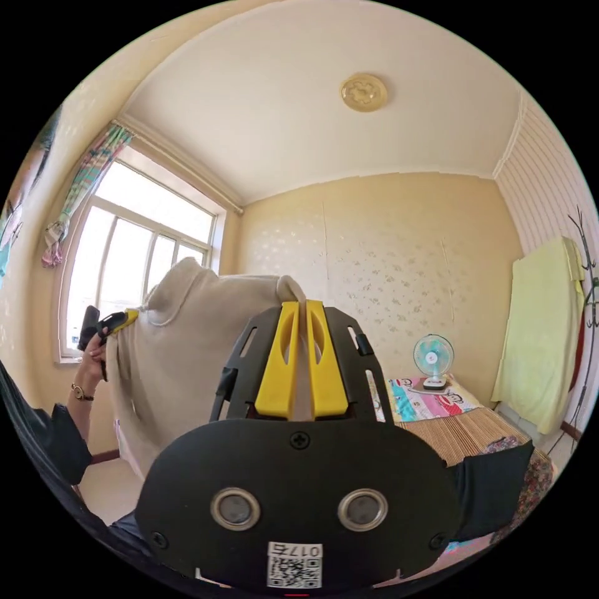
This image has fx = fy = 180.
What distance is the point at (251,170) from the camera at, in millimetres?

Somewhere near 2354 mm.

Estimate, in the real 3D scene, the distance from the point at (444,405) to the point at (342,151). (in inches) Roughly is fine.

That's roughly 123 in.

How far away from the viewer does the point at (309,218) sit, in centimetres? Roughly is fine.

Somewhere near 246 cm.

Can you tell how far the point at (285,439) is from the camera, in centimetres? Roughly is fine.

It's about 5 cm away.

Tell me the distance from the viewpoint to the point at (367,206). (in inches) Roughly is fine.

Around 82 in.

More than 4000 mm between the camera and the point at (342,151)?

Nope.

